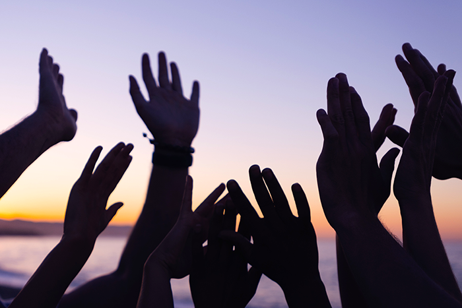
> i need the depth for the black beaded bracelet
[1] 169 mm
[2] 602 mm
[3] 319 mm
[4] 89 mm
2
> What's the biggest dimension of the black beaded bracelet?
[1] 129 mm
[2] 90 mm
2
